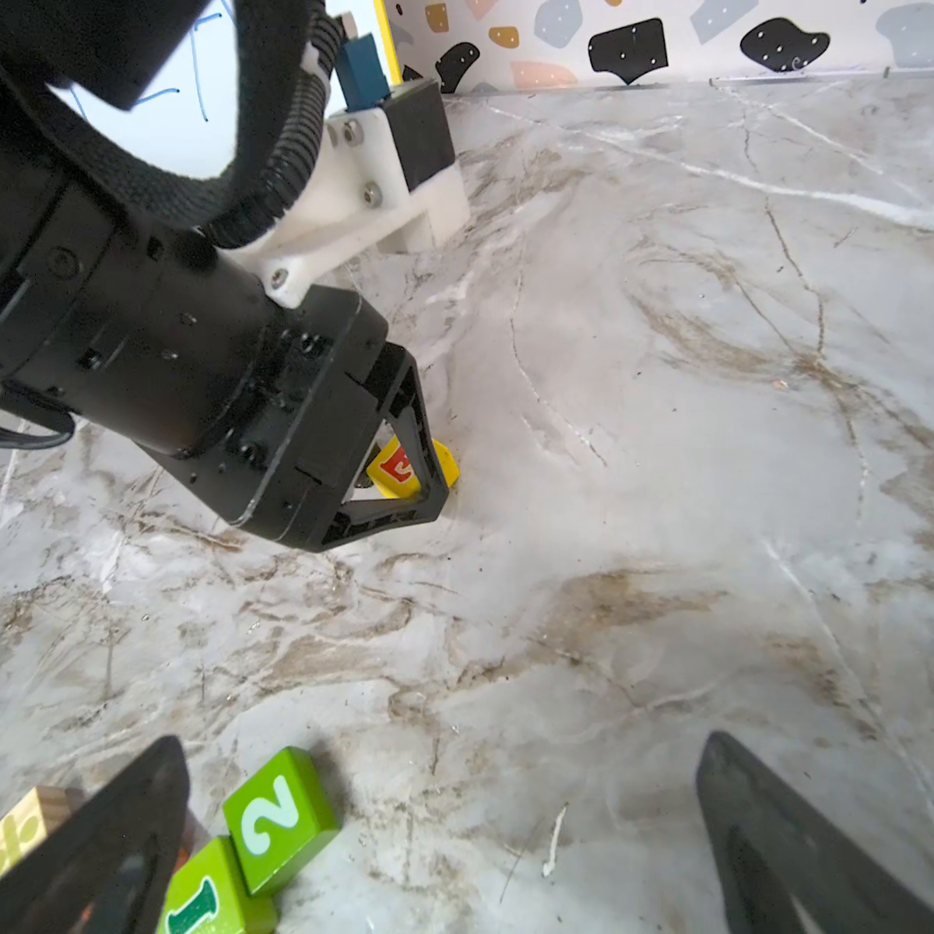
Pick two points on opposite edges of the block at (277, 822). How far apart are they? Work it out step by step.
Real span ≈ 3.3 cm
Edges: (243, 784), (310, 858)
Span in the image = √((310 − 243)² + (858 − 784)²) = 100 px
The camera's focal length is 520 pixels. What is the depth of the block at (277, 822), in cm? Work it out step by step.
Depth = focal length × real span / span in the image = 520 × 3.3 / 100 = 17.2 cm
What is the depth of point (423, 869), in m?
0.169
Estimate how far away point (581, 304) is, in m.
0.273
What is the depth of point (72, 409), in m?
0.127
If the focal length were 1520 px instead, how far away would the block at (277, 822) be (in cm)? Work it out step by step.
Depth = focal length × real span / span in the image = 1520 × 3.3 / 100 = 50.2 cm
